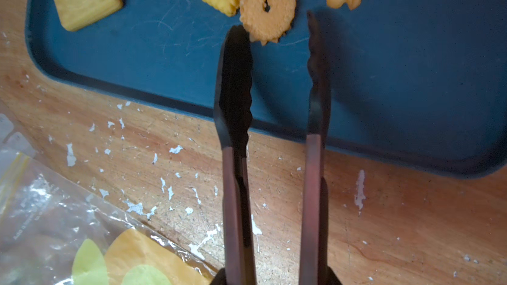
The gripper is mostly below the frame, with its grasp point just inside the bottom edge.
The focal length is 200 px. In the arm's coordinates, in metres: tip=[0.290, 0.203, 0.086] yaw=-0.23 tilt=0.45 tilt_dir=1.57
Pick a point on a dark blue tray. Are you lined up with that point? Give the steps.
Dark blue tray: at (438, 55)
Going straight down, the gripper lands at: (286, 226)
Offset right in the picture: about 0.109 m
Offset up in the picture: about 0.122 m
Picture right, in the arm's axes = (cos(yaw), sin(yaw)) = (cos(-0.23), sin(-0.23)) = (0.974, -0.228)
Picture up, in the arm's axes = (-sin(yaw), cos(yaw)) = (0.228, 0.974)
Move = offset right * picture right + offset up * picture up = 0.109 * (0.974, -0.228) + 0.122 * (0.228, 0.974) = (0.134, 0.094) m
New position = tip + move = (0.290, 0.203) + (0.134, 0.094) = (0.424, 0.297) m
Length of the move = sqrt(0.134^2 + 0.094^2) = 0.164 m
Lined up (within 0.02 m)? 0.164 >= 0.02, so no
